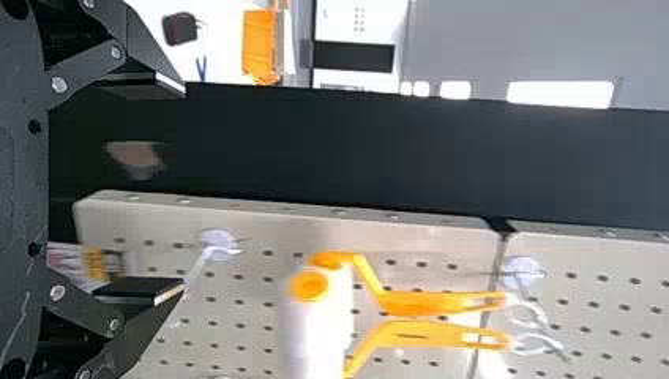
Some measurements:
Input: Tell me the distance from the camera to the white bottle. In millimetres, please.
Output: The camera is 202 millimeters from the white bottle.
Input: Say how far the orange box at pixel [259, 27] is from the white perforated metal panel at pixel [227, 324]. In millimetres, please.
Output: Straight line: 1668 millimeters.
